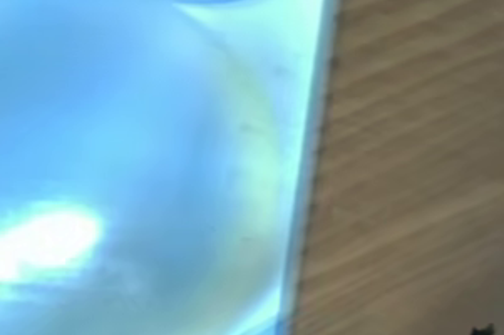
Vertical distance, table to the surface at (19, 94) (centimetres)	0.0
